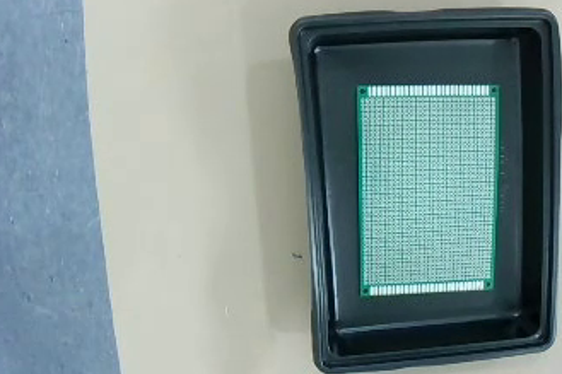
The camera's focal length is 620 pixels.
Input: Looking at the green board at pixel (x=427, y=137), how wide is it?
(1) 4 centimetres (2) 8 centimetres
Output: 2
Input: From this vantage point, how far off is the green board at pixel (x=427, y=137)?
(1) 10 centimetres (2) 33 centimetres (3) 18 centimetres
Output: 2
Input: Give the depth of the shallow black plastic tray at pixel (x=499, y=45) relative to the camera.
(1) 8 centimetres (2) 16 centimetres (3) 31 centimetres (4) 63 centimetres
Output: 3
